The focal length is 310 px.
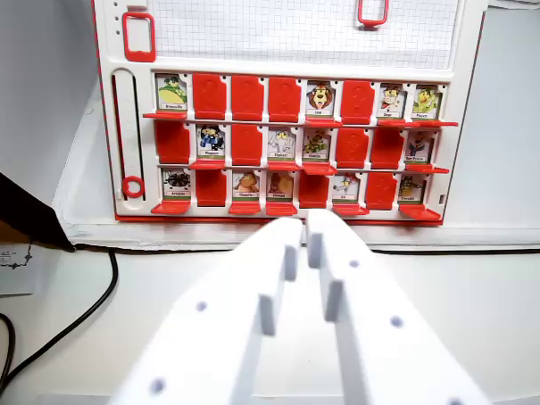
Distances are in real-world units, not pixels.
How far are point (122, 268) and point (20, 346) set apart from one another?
9.4cm

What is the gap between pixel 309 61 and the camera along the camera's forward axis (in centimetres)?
25.3

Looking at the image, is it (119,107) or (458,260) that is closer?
(119,107)

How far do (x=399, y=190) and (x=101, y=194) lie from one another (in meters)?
0.291

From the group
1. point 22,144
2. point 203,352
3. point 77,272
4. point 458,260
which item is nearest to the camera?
point 203,352

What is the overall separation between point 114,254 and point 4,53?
17.9cm

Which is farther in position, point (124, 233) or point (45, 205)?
point (124, 233)

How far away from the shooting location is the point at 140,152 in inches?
10.56

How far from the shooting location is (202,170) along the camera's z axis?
0.910 ft

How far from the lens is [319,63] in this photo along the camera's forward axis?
9.99 inches

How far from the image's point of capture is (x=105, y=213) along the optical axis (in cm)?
29.9

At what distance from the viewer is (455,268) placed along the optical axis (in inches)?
12.18

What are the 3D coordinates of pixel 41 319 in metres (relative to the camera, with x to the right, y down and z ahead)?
(-0.190, 0.098, 0.262)

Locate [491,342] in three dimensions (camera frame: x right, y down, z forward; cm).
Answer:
(19.6, 12.4, 27.9)

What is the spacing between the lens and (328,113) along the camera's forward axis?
0.272 m

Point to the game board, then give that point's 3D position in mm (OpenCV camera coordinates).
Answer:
[465, 94], at (168, -94, 264)

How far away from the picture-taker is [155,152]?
0.269 metres

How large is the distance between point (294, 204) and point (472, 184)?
19.8cm
